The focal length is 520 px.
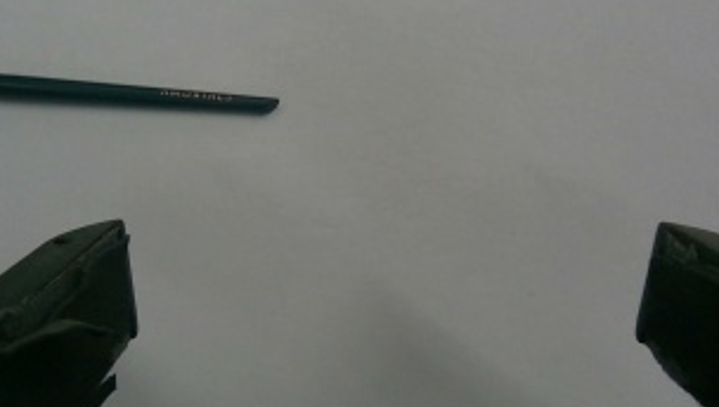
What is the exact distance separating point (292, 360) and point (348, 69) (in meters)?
0.102

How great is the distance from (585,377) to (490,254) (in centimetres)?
4.4

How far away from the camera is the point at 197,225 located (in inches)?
6.29

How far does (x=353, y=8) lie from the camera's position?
0.643 ft

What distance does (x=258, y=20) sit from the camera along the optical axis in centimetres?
19.1

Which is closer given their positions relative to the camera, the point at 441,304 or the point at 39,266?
the point at 39,266

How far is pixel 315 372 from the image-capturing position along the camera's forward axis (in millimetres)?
146

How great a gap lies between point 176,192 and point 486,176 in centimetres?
10.2

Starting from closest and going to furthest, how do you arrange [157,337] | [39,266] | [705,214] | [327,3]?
[39,266] < [157,337] < [705,214] < [327,3]

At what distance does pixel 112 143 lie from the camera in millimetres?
168

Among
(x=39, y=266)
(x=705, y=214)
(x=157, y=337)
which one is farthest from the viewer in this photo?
(x=705, y=214)

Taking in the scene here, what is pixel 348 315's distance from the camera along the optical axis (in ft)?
0.502

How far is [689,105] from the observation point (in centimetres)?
19.0

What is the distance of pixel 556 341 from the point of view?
155 millimetres

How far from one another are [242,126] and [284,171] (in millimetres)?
22

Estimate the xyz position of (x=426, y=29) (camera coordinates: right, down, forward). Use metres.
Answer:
(0.025, -0.065, 0.195)

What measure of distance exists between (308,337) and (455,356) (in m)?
0.043

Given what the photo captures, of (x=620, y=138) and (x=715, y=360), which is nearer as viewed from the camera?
(x=715, y=360)

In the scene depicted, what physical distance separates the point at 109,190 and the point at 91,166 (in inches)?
0.44

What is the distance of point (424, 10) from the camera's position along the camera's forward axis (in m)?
0.198

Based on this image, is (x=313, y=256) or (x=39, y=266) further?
(x=313, y=256)

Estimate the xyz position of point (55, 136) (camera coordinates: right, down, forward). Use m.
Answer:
(-0.102, -0.023, 0.167)

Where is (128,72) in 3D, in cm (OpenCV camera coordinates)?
(-8.2, -4.6, 17.9)
